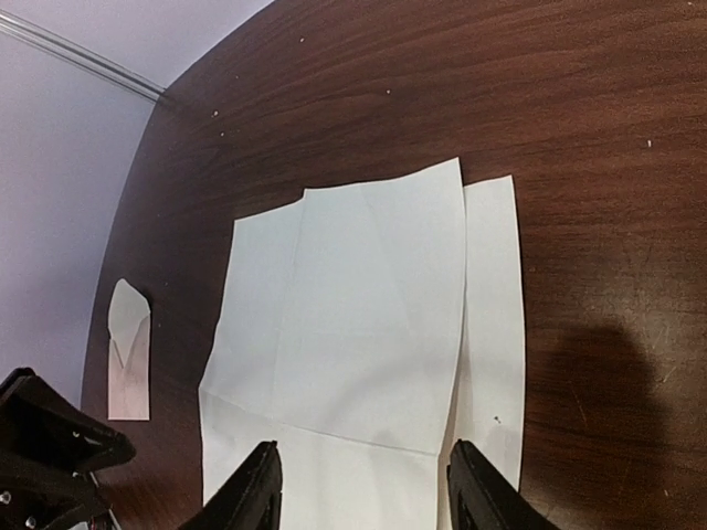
Q1. Estimate the camera's range to the surface at (267, 28). (in cm) Format: JSON
A1. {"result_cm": 37.1}

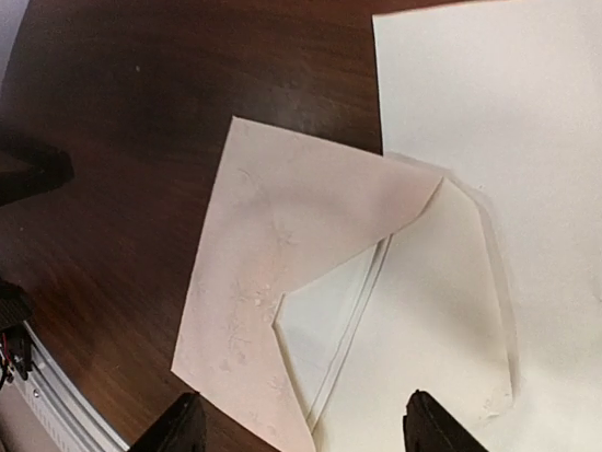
Q2. Estimate the camera's range to the surface at (438, 355). (in cm) Format: JSON
A2. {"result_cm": 14.3}

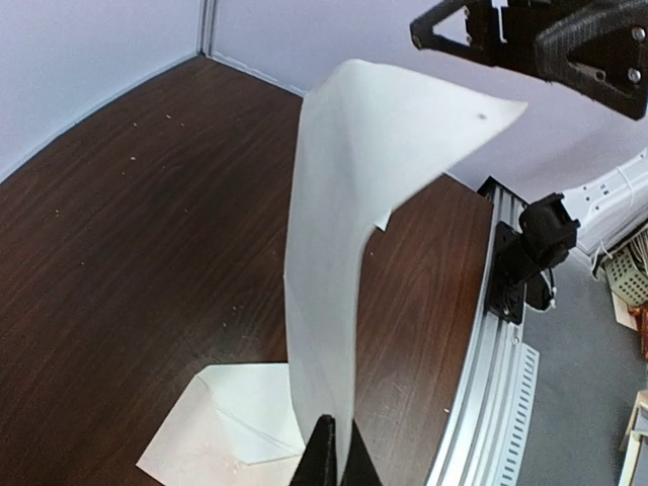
Q3. Estimate the camera's range to the surface at (521, 91). (in cm) Format: JSON
A3. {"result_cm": 48.6}

